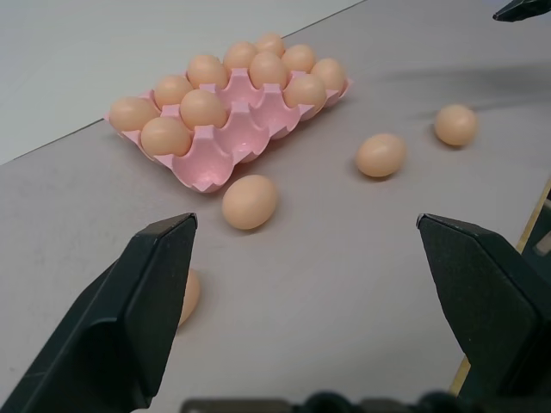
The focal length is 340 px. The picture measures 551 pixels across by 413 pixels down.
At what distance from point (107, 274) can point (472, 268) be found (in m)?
0.080

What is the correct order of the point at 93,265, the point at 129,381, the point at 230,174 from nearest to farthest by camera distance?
1. the point at 129,381
2. the point at 93,265
3. the point at 230,174

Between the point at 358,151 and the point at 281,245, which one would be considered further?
the point at 358,151

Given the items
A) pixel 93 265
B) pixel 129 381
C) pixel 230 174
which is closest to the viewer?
pixel 129 381

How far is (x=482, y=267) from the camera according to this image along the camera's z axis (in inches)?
2.88

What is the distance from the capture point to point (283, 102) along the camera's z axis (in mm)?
326

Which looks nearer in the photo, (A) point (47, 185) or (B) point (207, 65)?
(A) point (47, 185)

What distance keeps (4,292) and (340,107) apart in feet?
1.128

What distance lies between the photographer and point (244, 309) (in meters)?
0.221

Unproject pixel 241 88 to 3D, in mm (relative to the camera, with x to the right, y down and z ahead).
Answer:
(-35, -125, 348)

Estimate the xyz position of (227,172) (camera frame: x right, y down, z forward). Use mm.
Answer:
(-39, -30, 277)

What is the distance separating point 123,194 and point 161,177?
1.34 inches

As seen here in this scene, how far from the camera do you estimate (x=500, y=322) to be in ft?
0.220

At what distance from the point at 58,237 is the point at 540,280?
0.283 meters

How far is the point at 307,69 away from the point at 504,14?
198mm

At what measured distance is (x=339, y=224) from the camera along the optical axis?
27.0 cm

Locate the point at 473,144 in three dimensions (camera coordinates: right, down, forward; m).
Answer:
(0.204, -0.067, 0.345)

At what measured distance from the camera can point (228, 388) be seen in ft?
0.625

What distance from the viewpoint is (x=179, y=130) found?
0.281 m

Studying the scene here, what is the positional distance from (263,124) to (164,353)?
0.264 m

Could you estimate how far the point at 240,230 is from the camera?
262 millimetres

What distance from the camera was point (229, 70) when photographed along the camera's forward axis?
0.360 metres
